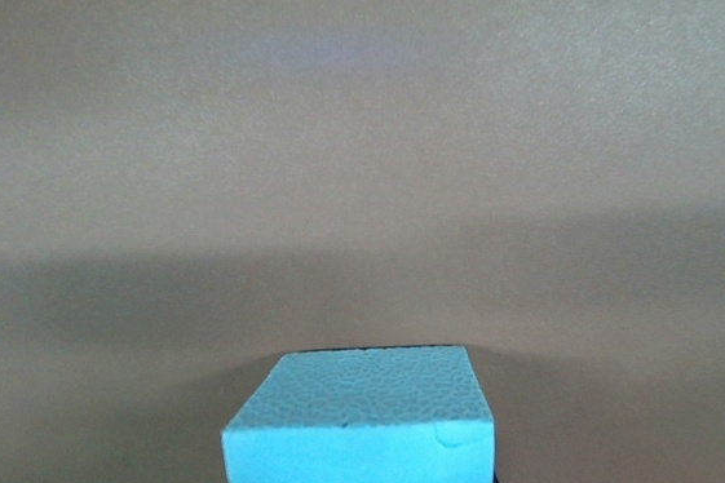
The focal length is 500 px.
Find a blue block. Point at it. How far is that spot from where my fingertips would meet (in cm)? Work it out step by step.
Where the fingertips would meet: pixel (376, 462), depth ≈ 16.4 cm
Blue block: pixel (361, 450), depth ≈ 11.2 cm
Ahead = object depth − fingertip depth = 11.2 − 16.4 = -5.2 cm
Right of the fingertips ≈ 0.0 cm
Down from the fingertips ≈ -2.2 cm
Distance = √(ahead² + right² + down²) = √((-5.2)² + 0.0² + (-2.2)²) = 5.6 cm
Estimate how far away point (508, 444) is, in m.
0.178
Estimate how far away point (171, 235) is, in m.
0.165
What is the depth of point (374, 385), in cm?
13.8
